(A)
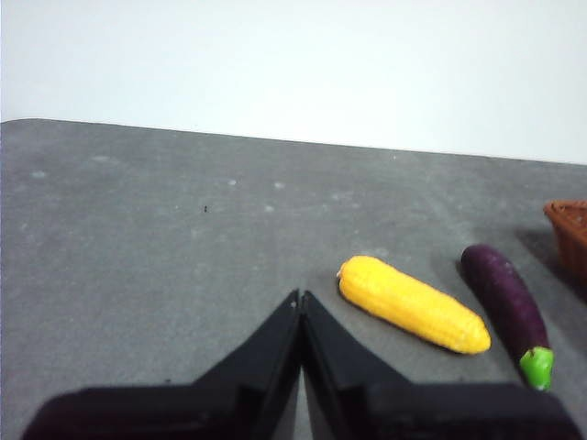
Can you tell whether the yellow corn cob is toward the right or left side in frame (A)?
right
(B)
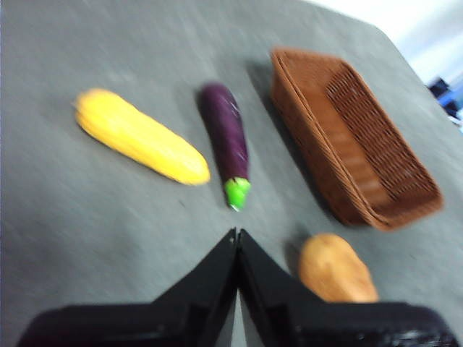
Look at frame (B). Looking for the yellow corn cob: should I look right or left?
left
